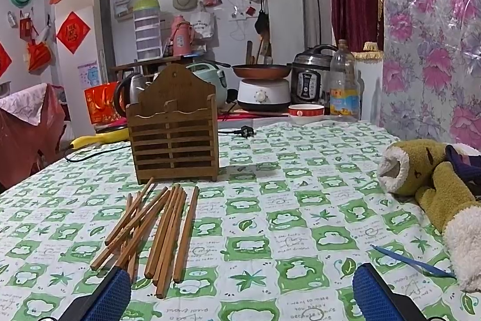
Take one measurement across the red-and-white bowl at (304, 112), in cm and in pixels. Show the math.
Actual span ≈ 11.4 cm
Opposite edges: (288, 114), (323, 114)
Apparent span = 323 − 288 = 35 px
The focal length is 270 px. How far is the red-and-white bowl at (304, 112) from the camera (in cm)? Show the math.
Distance from the camera = focal length × actual span ÷ apparent span = 270 × 11.4 ÷ 35 = 87.9 cm
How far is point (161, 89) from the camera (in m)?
0.447
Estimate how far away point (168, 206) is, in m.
0.356
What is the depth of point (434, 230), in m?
0.258
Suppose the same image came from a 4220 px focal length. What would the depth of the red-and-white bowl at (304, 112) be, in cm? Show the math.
Distance from the camera = focal length × actual span ÷ apparent span = 4220 × 11.4 ÷ 35 = 1374.5 cm
